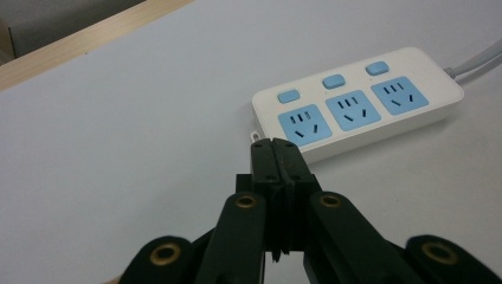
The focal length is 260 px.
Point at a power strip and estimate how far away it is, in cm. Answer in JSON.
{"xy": [339, 109], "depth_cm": 21.1}
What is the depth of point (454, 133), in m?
0.227
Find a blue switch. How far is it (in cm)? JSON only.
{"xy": [377, 68], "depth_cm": 22.8}
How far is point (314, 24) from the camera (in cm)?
32.0
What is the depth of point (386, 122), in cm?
20.1
